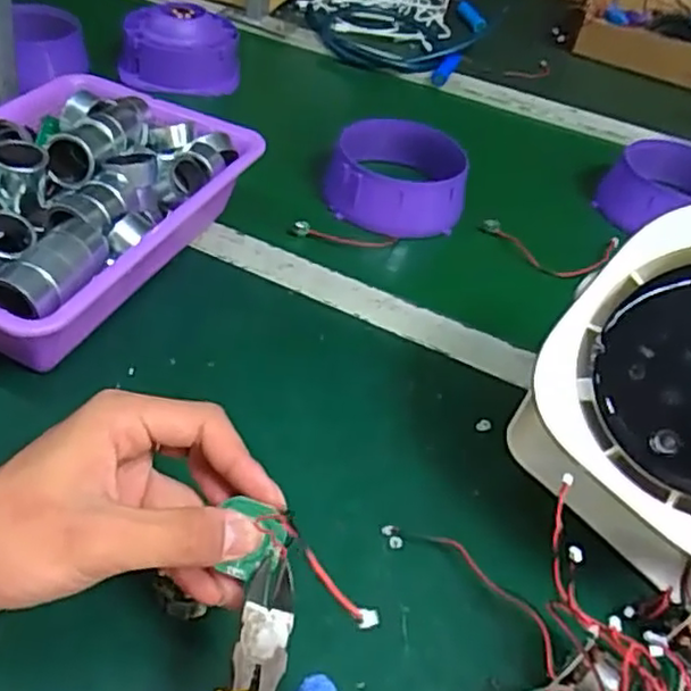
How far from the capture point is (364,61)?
0.839 metres

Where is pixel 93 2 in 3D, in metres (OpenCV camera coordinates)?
(-0.334, -0.454, 0.876)

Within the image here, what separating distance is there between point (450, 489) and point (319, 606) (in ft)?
0.371

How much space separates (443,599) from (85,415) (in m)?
0.208

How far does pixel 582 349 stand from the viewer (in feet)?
1.225

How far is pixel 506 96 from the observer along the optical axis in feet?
2.701

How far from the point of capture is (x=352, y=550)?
39.9 centimetres

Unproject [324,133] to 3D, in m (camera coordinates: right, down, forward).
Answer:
(-0.030, -0.275, 0.904)

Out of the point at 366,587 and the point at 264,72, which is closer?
the point at 366,587

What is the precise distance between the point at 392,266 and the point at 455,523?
9.91 inches

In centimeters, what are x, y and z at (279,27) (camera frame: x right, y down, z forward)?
(-8.4, -39.7, 85.5)

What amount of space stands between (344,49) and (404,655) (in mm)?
700

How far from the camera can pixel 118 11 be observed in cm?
87.9

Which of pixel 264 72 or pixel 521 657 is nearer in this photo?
pixel 521 657

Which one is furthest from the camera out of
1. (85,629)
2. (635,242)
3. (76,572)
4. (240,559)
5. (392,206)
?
(392,206)

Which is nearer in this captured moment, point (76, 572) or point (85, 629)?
point (76, 572)

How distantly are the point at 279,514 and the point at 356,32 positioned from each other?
742mm

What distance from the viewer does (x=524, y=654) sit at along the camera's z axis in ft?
1.238

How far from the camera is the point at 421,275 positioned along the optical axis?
62.1 cm

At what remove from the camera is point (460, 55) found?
85.1 cm

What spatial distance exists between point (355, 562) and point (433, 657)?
0.058m

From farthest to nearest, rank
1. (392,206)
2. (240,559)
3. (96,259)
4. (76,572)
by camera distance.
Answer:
(392,206), (96,259), (240,559), (76,572)

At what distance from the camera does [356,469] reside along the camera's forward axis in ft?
1.452
